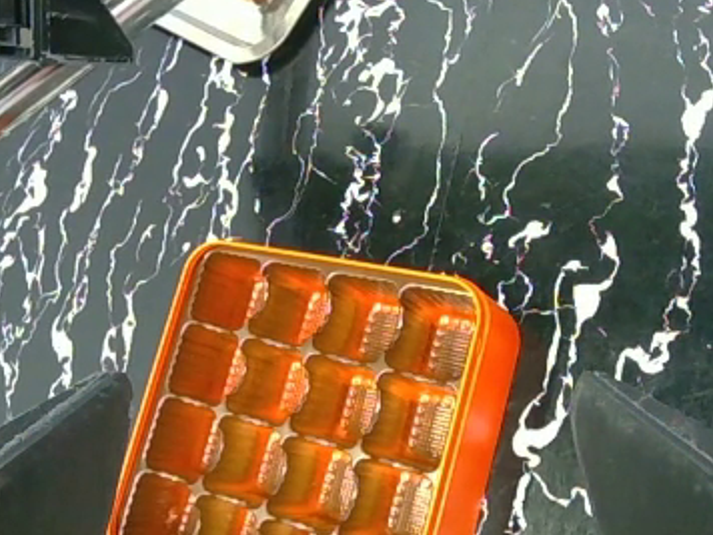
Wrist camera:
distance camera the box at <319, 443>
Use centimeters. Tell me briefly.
41.7cm, roughly.

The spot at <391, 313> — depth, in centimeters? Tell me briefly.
I'd say 42.8cm.

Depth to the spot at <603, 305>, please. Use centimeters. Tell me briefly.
39.1cm.

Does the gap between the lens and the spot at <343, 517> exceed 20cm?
Yes

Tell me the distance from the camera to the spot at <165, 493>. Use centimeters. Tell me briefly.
Around 42.7cm.

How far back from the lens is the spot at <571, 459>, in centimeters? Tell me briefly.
Close to 37.7cm.

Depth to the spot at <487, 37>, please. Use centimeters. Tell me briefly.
About 46.8cm from the camera.

